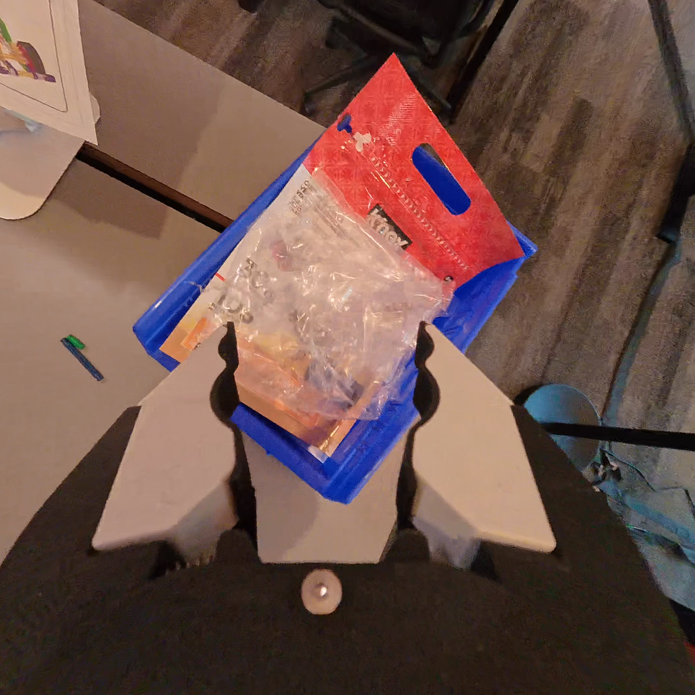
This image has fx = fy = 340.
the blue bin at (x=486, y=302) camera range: 31.4 cm
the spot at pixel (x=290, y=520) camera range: 33.9 cm
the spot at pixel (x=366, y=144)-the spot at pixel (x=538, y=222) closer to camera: The spot at pixel (x=366, y=144)
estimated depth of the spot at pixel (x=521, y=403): 148.2 cm
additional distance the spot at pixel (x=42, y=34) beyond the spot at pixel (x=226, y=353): 4.7 cm
